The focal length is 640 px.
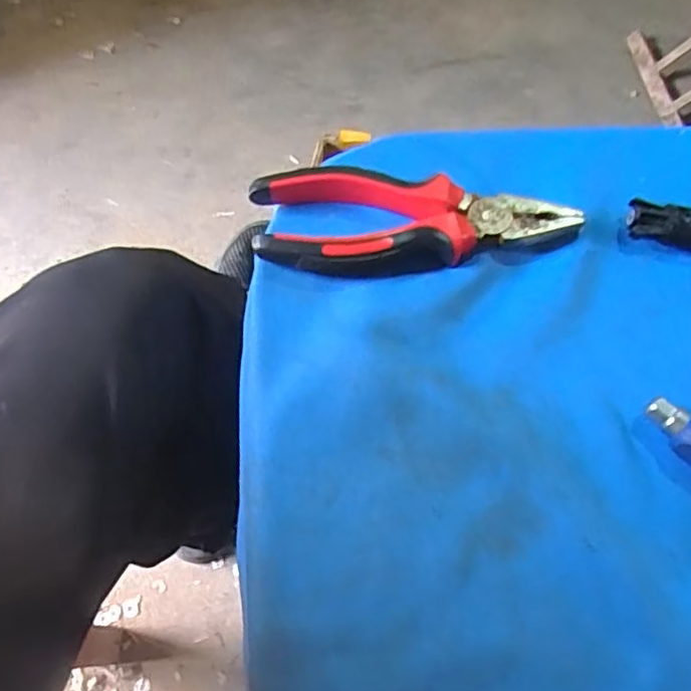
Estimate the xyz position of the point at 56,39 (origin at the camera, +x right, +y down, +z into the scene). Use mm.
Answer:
(-555, -587, 1239)

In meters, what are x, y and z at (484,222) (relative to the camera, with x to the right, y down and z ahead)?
(0.068, -0.060, 0.314)

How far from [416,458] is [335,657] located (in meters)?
0.09

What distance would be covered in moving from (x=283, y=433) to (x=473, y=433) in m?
0.08

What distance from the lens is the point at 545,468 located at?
10.92 inches

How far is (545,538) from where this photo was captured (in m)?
0.26

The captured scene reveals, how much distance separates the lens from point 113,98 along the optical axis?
3.951ft

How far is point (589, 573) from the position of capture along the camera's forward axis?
0.26m

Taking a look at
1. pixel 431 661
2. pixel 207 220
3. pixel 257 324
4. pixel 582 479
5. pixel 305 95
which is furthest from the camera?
pixel 305 95

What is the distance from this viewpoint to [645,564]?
0.855 feet

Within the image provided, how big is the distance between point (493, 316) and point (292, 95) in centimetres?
106.6

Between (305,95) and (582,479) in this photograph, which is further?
(305,95)

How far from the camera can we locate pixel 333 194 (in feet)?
1.07

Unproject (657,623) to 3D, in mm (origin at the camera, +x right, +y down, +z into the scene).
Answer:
(123, 109, 250)

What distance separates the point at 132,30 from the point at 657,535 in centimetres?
132.0

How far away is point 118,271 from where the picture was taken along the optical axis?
35.6 cm

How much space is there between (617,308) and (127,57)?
47.19 inches

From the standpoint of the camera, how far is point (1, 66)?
1.25 meters

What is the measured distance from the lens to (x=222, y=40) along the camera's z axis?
1255mm

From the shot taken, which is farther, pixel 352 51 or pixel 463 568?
pixel 352 51

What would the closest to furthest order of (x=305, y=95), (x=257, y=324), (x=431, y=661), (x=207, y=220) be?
(x=431, y=661)
(x=257, y=324)
(x=207, y=220)
(x=305, y=95)

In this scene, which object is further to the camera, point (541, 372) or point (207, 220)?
point (207, 220)

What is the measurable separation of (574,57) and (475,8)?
0.23 m
